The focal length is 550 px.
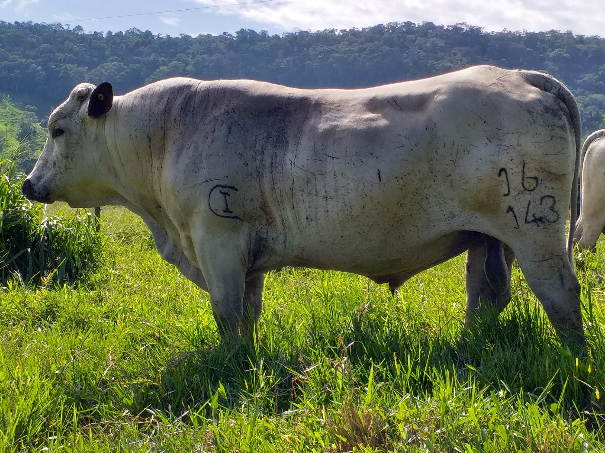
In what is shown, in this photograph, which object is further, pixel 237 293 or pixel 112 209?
pixel 112 209

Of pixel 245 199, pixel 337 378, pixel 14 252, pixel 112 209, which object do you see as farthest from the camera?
pixel 112 209

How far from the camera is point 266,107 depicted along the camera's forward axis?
3504 mm

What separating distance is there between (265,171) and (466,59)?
55.2 metres

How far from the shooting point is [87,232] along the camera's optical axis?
20.9ft

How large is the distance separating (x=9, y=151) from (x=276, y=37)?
68188 millimetres

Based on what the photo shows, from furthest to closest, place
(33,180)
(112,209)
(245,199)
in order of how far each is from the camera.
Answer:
(112,209) → (33,180) → (245,199)

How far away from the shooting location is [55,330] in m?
4.38

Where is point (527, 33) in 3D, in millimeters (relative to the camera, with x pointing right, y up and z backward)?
(28068, 24137, -69000)

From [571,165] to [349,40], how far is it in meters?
68.9

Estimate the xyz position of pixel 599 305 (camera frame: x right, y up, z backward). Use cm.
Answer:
(210, -56, -391)

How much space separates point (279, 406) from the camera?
115 inches

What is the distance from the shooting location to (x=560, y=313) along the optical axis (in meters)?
2.94

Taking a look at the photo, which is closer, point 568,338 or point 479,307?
point 568,338

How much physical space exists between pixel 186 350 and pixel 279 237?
98cm

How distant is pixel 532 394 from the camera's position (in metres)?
2.55

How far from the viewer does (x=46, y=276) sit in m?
5.84

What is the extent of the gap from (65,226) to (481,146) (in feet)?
16.5

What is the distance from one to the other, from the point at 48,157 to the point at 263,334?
213 centimetres

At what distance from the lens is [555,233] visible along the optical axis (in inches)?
114

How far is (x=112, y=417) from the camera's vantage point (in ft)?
10.00

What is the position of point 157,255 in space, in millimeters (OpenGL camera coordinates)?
(-1843, -368, -7031)
